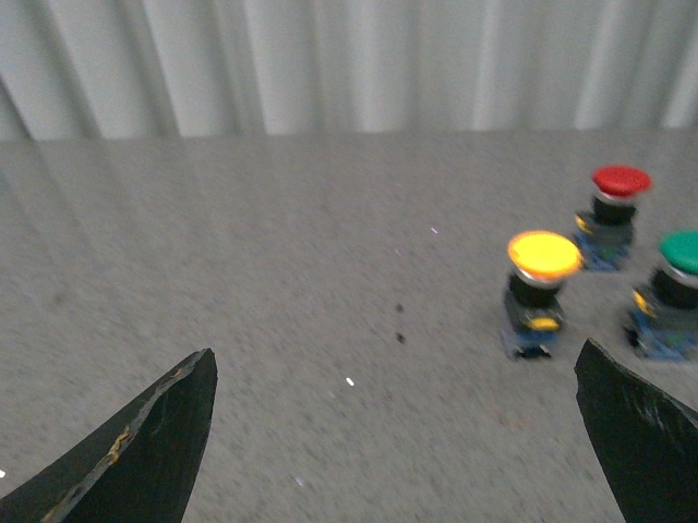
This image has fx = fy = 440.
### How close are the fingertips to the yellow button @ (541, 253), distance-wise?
17.8 cm

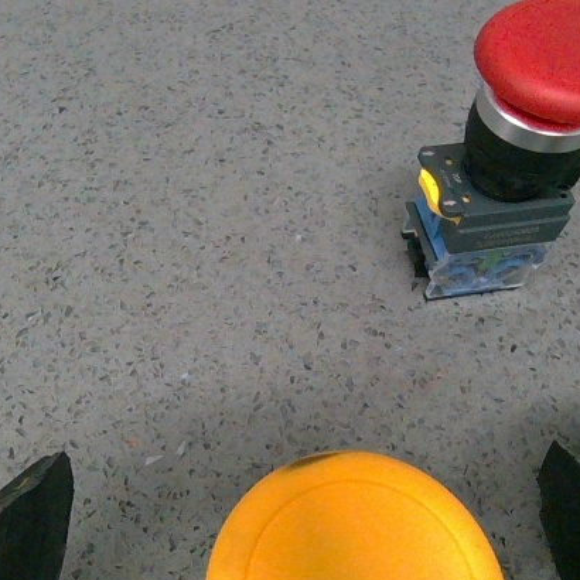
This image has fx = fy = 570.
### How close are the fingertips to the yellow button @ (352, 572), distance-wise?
2.9 cm

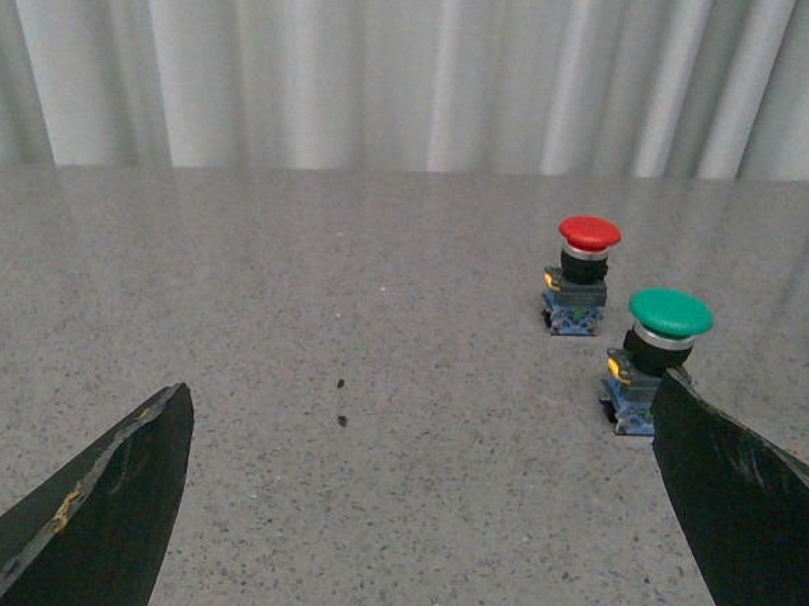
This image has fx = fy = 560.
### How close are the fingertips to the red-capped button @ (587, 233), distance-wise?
28.9 cm

